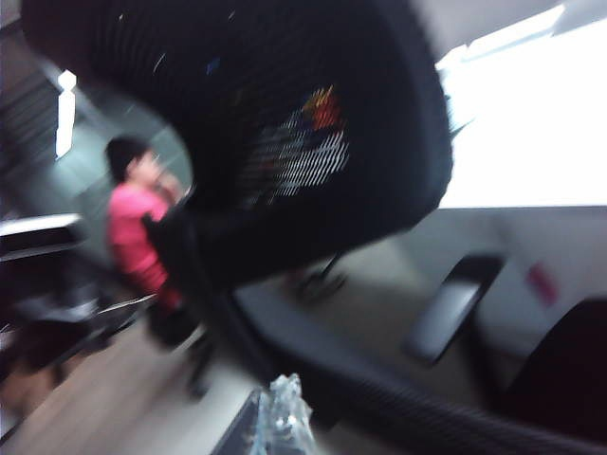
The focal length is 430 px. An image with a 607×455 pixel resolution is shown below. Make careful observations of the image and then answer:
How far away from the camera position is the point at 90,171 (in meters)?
4.735

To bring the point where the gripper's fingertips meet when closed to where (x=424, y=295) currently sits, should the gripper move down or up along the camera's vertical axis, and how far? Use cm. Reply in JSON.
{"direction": "down", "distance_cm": 26.0}

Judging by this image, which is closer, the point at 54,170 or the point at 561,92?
the point at 561,92

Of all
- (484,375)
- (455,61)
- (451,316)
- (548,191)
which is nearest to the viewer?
(548,191)

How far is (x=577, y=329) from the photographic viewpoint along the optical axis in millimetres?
776

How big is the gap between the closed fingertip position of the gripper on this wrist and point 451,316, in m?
0.707

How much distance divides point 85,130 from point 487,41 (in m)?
4.482

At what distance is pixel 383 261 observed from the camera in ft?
7.482

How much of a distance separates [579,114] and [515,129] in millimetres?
110

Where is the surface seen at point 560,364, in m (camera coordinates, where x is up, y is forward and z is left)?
(-0.240, 0.752, -0.436)

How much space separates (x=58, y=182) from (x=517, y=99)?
4.994 metres

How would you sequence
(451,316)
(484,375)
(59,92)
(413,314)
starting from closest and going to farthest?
(451,316)
(484,375)
(413,314)
(59,92)

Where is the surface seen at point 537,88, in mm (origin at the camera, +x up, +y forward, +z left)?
(276, 868, -457)

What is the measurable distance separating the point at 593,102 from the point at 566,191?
23.5 centimetres

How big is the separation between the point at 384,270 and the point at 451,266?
99.3 centimetres

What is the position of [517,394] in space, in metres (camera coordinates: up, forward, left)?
(-0.300, 0.772, -0.371)

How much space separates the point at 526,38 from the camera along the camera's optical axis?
1.148m

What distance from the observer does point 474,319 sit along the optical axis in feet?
2.564

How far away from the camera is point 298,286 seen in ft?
8.714

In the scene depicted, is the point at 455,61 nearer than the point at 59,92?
Yes

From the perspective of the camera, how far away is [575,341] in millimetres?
761

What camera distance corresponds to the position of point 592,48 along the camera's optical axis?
85.6 centimetres

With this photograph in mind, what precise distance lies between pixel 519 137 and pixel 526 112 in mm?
93

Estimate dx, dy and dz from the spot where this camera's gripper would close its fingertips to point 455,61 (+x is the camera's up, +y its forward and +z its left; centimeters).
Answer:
(56.8, 129.8, -48.1)

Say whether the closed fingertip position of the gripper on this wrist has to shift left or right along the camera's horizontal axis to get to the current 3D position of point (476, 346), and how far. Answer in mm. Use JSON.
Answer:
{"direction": "right", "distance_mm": 321}

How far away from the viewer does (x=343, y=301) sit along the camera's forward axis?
220.9 centimetres

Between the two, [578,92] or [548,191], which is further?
[578,92]
